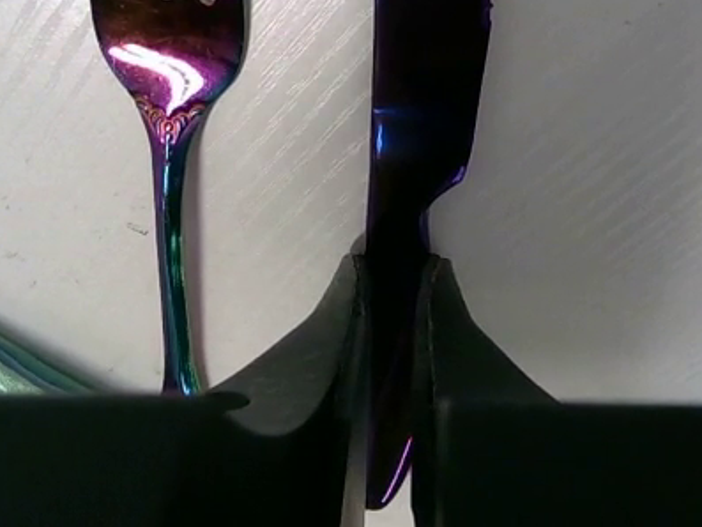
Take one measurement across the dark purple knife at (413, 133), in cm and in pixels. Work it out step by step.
Real span: about 1.9 cm
Edge pixels: (371, 131), (472, 137)
Span in pixels = sqrt((472 - 371)^2 + (137 - 131)^2) = 101 px
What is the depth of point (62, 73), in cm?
12.7
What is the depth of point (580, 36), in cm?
12.5
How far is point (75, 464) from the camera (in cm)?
3.2
